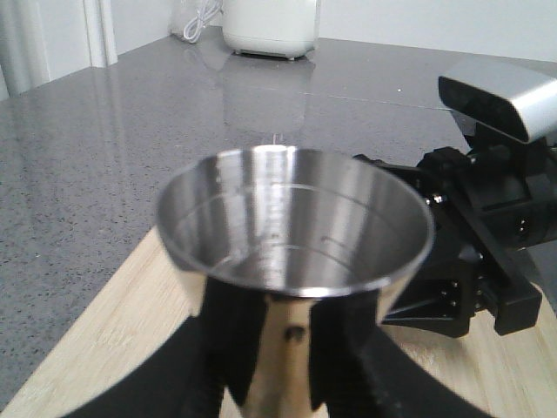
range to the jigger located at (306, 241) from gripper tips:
0.027 m.
